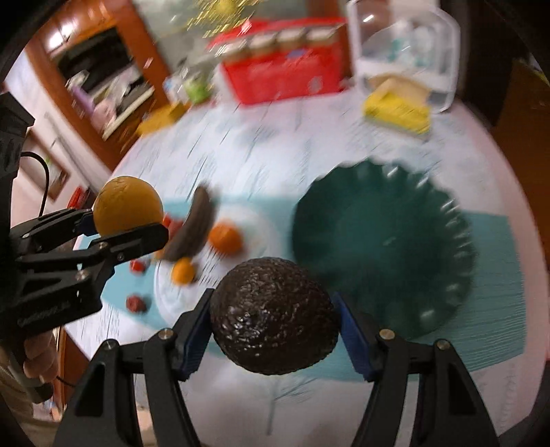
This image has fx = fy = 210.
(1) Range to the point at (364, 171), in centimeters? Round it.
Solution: ~27cm.
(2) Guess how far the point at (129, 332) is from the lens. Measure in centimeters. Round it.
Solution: ~25cm.
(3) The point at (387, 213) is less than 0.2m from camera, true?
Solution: No.
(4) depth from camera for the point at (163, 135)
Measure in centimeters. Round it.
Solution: ~55cm.
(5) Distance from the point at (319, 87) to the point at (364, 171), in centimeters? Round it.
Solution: ~32cm.
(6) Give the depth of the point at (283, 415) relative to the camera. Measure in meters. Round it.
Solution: ~0.17m.
